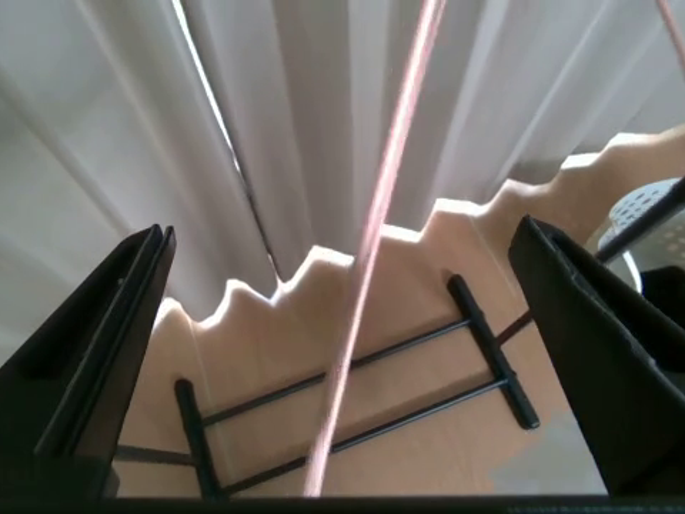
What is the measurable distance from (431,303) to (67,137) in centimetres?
93.2

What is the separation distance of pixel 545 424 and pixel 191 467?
840 millimetres

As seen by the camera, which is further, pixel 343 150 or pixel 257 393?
pixel 257 393

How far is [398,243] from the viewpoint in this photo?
1323 mm

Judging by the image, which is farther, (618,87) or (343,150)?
(618,87)

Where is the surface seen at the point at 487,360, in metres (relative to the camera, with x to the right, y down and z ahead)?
(0.354, 0.255, 1.179)

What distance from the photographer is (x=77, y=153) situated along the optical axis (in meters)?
0.61

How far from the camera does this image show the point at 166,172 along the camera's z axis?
752 mm

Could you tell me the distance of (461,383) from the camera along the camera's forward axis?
1.16 metres

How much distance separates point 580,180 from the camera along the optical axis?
1.40 metres

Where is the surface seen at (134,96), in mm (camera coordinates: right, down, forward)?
(-282, -218, 608)

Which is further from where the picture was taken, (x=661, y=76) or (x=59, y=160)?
(x=661, y=76)

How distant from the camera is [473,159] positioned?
1.14m

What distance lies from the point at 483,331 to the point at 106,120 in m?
0.96

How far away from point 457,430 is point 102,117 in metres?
0.98

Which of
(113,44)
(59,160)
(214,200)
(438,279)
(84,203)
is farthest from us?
(438,279)

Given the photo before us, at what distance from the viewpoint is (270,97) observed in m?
0.70

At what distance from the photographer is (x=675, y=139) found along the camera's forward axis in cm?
146.3

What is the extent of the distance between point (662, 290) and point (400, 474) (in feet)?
2.58

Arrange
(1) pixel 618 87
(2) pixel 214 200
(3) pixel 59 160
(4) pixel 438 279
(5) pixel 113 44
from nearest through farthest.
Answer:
(5) pixel 113 44, (3) pixel 59 160, (2) pixel 214 200, (1) pixel 618 87, (4) pixel 438 279

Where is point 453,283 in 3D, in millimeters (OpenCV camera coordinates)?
(287, 69, 1253)

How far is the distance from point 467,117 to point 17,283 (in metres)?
0.94

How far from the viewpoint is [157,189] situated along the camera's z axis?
2.514 feet
